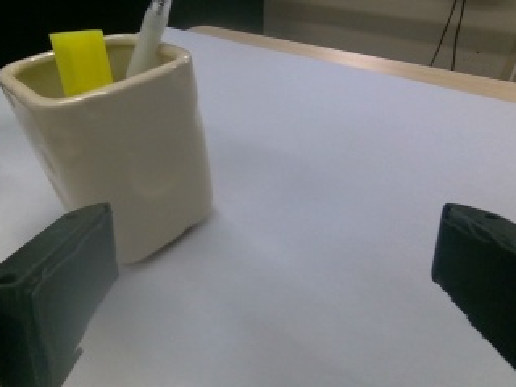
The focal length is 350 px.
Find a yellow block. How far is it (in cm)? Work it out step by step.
Position in the image: (83, 55)
Edge pixels: (57, 66), (106, 53)
Span in the image = √((106 − 57)² + (66 − 53)²) = 51 px
Real span ≈ 2.4 cm
Distance from the camera = focal length × real span / span in the image = 350 × 2.4 / 51 = 16.5 cm
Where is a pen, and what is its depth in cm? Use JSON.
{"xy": [150, 31], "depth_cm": 18.0}
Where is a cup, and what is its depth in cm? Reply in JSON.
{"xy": [118, 137], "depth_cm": 15.8}
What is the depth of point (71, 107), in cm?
14.0
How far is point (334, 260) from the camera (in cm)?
20.4
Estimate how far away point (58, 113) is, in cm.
14.0
